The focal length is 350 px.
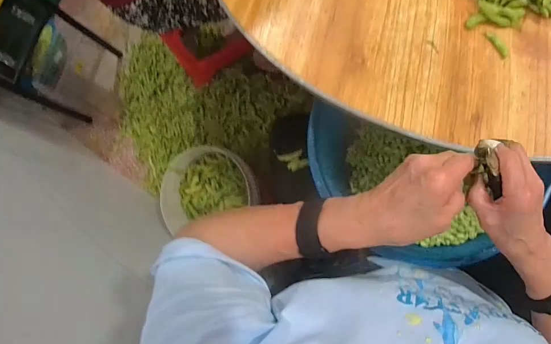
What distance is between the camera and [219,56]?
4.160ft

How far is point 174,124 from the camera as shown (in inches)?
52.86

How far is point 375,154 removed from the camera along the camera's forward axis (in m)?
0.648

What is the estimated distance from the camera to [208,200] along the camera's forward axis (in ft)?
3.377

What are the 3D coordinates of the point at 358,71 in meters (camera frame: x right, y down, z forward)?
(0.101, -0.122, 0.408)

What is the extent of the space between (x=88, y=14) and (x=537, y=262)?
2.088 metres

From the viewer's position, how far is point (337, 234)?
1.055 ft

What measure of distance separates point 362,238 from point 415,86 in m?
0.199

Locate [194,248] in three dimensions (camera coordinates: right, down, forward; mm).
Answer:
(-81, 76, 334)

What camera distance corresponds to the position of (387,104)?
1.289ft

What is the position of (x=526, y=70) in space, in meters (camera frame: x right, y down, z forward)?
(0.305, -0.118, 0.338)

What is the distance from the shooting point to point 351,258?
0.347 meters

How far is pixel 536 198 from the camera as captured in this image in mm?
252

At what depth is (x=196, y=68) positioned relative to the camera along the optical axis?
1260mm
